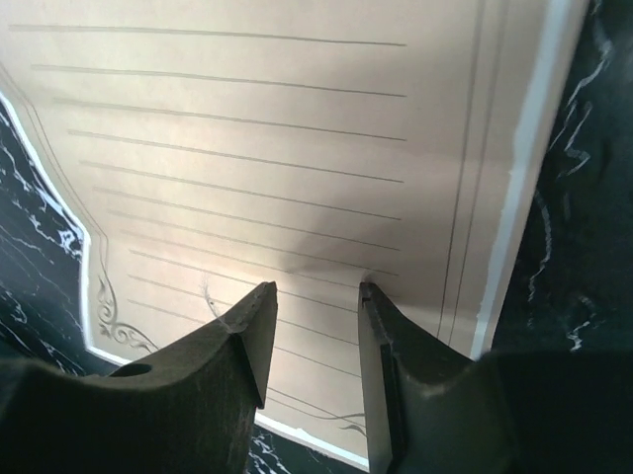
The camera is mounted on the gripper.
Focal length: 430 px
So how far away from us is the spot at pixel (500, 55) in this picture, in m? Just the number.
0.087
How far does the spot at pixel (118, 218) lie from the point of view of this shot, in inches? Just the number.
7.3
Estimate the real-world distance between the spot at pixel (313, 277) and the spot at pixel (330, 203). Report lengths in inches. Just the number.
1.4
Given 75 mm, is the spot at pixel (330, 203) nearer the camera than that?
No.
